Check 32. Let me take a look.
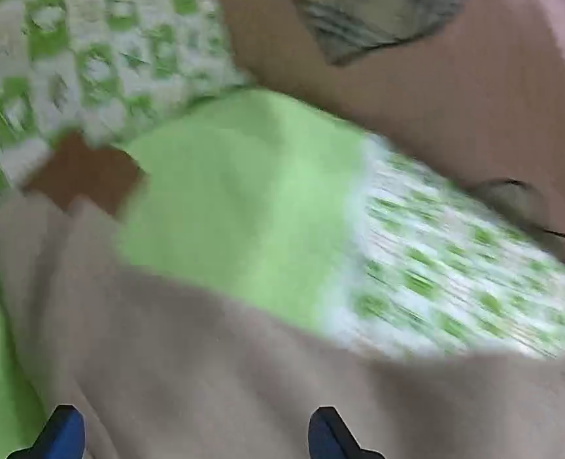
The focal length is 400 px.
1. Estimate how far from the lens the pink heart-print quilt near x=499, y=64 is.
roughly 34.5cm
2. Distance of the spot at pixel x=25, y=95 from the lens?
roughly 22.3cm
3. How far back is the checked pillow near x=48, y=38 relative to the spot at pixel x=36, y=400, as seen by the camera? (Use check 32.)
roughly 8.1cm
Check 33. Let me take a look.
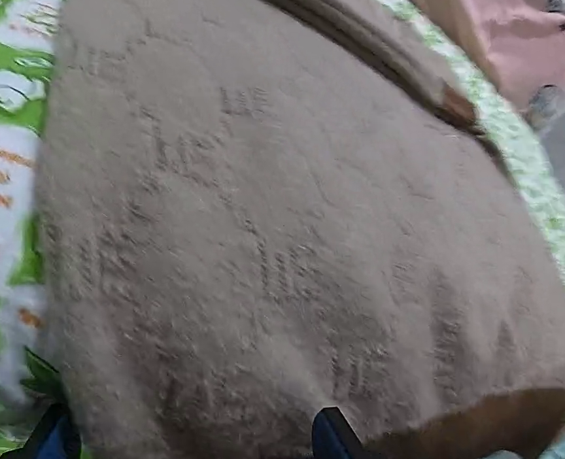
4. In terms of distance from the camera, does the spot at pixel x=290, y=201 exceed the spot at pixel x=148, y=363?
yes
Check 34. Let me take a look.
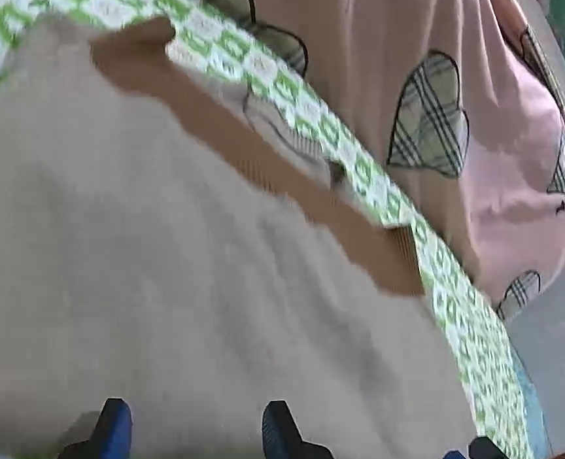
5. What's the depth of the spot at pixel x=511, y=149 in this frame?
roughly 67.5cm
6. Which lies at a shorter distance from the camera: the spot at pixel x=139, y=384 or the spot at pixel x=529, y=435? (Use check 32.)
the spot at pixel x=139, y=384
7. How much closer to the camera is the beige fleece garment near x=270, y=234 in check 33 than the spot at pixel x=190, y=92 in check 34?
14.6cm
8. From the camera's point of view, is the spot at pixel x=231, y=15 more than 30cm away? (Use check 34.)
yes
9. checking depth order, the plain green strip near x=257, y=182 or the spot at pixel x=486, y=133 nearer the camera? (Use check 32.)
the plain green strip near x=257, y=182
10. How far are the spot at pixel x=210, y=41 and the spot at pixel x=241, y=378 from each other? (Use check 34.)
roughly 36.5cm
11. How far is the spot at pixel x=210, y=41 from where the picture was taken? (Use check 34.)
roughly 40.2cm
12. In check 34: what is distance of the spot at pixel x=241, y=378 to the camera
roughly 16.2cm
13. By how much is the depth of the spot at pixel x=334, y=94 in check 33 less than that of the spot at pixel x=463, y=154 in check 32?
17.1cm
